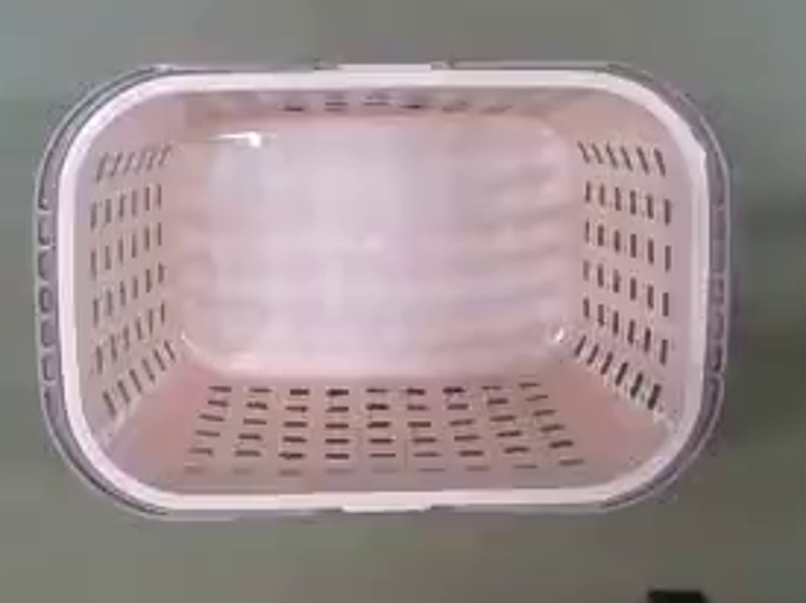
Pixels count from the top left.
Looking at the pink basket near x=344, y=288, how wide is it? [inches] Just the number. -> 7.7
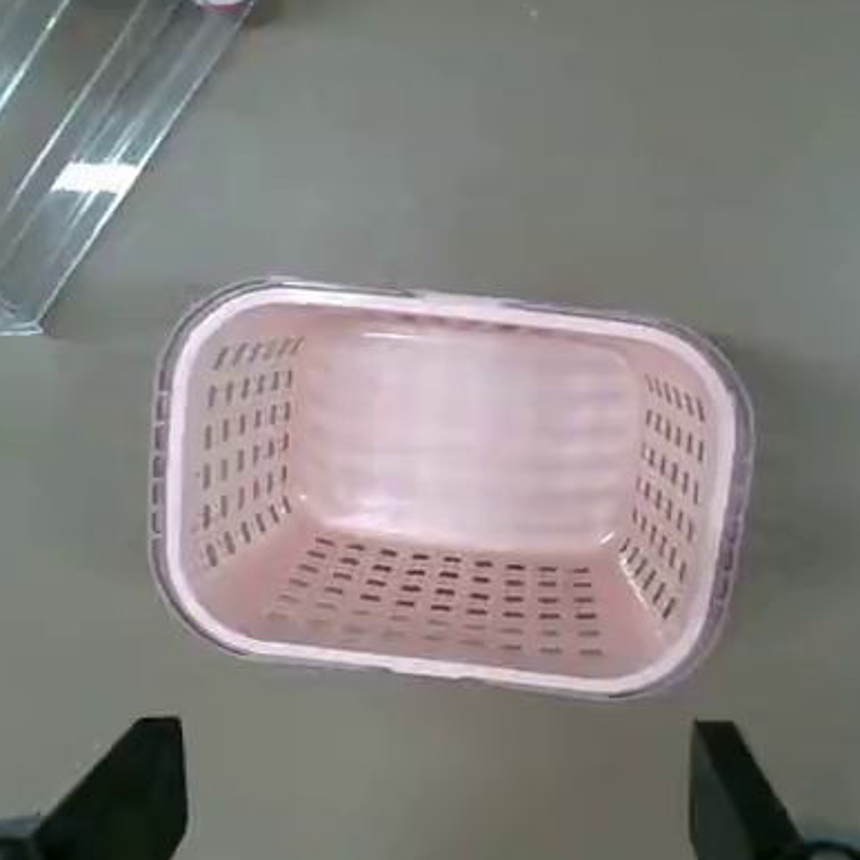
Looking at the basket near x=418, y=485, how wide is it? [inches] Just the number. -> 7.8
